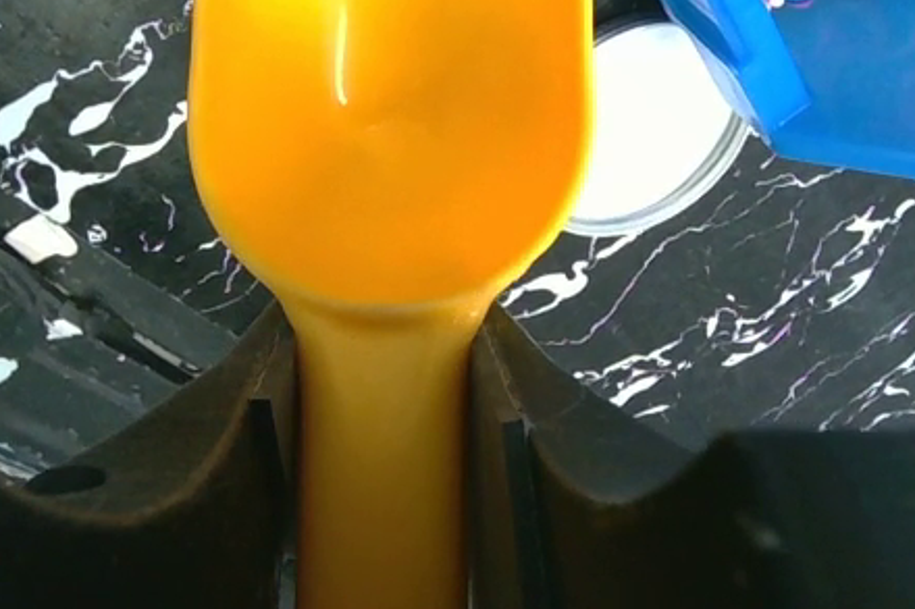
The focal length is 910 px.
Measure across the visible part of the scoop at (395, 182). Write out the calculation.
Actual span ≈ 5.3 cm
Edge pixels: (198, 182), (579, 182)
Span in the image = 579 - 198 = 381 px
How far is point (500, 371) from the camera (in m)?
0.10
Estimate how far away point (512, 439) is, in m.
0.08
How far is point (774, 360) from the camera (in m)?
0.43
